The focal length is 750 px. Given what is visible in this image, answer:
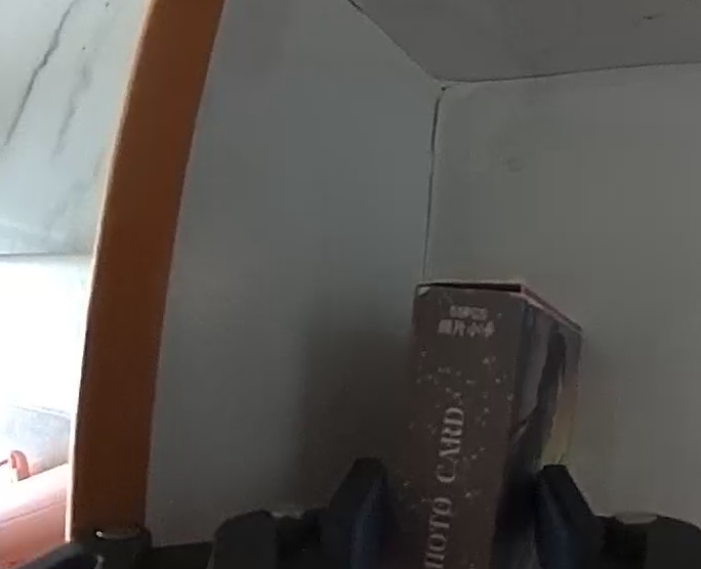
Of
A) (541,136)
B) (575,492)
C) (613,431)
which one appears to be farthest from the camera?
(541,136)

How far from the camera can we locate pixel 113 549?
8.8cm

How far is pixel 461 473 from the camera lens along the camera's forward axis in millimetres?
130

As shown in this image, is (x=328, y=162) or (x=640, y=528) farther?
(x=328, y=162)

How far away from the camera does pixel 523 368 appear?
0.426 feet

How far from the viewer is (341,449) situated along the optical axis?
0.580 feet

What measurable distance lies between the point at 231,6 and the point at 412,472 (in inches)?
3.78

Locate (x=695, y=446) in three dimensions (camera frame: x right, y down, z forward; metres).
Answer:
(0.083, 0.040, 0.171)

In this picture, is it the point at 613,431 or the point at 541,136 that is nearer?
the point at 613,431

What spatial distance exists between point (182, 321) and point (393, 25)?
93mm

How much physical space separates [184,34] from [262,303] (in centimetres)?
5.5

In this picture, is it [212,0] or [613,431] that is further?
[613,431]

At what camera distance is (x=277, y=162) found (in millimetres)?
160

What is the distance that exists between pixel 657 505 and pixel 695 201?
7.8 cm

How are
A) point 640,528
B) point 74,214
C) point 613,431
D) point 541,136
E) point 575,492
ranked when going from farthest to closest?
1. point 74,214
2. point 541,136
3. point 613,431
4. point 575,492
5. point 640,528

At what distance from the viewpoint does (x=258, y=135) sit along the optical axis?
15.4 cm

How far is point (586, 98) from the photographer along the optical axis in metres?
0.202

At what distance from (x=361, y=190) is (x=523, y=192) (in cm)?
4.8

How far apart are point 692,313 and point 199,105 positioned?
4.97 inches

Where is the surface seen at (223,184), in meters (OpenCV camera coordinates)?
(-0.024, -0.019, 0.145)

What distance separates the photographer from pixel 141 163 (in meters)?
0.128

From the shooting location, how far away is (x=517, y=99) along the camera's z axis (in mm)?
213

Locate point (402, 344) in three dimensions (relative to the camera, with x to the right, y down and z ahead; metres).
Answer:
(0.014, 0.016, 0.207)
